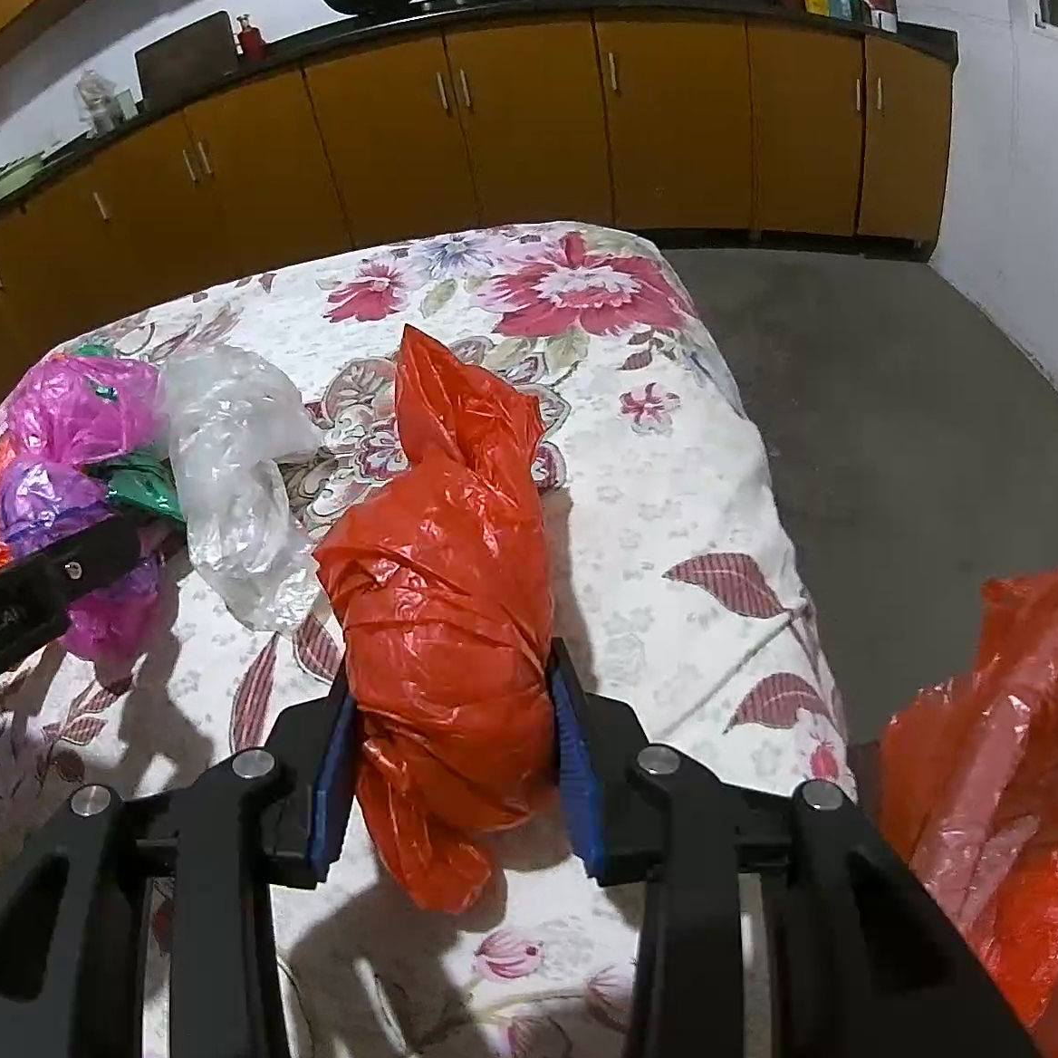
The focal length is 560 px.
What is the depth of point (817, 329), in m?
1.063
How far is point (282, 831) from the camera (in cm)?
6.5
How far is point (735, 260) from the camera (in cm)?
131.9
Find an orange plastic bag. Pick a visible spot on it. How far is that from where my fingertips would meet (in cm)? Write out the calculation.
Where the fingertips would meet: at (462, 670), depth ≈ 12.9 cm
Orange plastic bag: at (436, 571), depth ≈ 10.0 cm
Forward = object depth - fingertip depth = 10.0 - 12.9 = -2.9 cm
Right of the fingertips ≈ -0.5 cm
Down from the fingertips ≈ -2.7 cm
Distance = √(forward² + right² + down²) = √((-2.9)² + (-0.5)² + (-2.7)²) = 4.0 cm
